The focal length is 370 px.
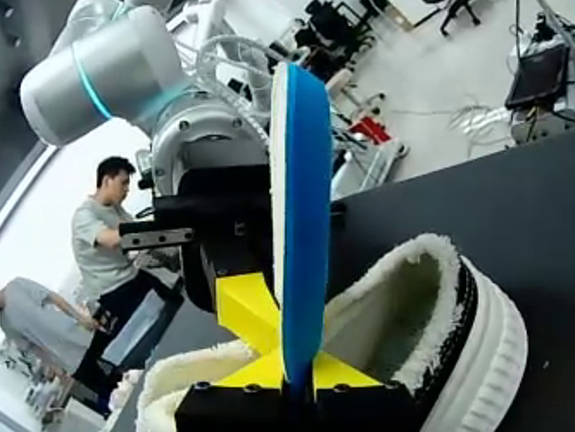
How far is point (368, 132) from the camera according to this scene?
2.097 metres

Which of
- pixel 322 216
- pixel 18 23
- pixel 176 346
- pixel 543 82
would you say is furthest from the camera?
pixel 18 23

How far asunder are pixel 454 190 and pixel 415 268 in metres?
0.098

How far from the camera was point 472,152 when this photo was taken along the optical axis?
1.498 metres

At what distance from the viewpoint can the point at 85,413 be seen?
280.6 centimetres

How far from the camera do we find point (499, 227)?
16.5cm

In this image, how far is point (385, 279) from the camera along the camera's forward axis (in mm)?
146

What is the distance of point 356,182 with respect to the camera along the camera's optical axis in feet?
5.830

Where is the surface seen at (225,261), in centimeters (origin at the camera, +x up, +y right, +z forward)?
(-2.1, -2.8, 16.5)

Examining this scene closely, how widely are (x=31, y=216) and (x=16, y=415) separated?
7.899ft

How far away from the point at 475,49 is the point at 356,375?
2.644 meters

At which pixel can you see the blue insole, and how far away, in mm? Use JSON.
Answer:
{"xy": [301, 213], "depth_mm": 79}

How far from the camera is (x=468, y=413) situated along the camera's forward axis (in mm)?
88

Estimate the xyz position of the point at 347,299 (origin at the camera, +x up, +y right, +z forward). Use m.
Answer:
(-0.034, 0.025, 0.145)

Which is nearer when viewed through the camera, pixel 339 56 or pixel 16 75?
pixel 16 75

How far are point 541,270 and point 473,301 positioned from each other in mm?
51

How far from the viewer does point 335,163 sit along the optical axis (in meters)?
1.796

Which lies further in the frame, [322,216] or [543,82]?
[543,82]
